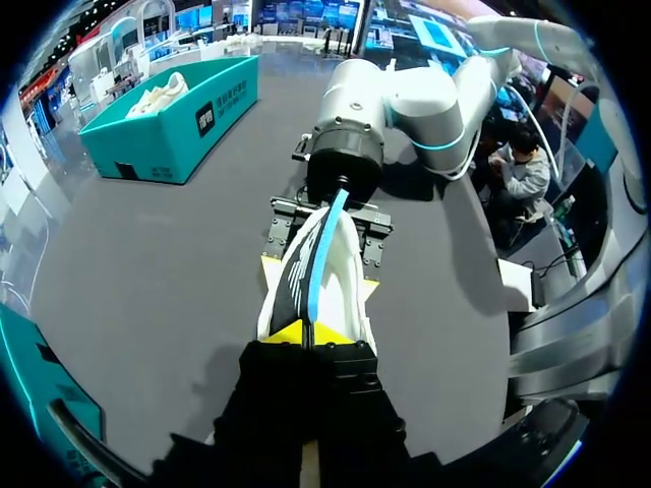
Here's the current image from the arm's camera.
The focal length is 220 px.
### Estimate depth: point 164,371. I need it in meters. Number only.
0.169

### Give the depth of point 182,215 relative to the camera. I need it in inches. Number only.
11.0

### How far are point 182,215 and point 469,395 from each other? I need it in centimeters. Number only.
50.3

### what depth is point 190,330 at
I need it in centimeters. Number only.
20.2

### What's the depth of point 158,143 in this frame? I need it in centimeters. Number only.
23.2

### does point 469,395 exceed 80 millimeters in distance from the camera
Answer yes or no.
yes

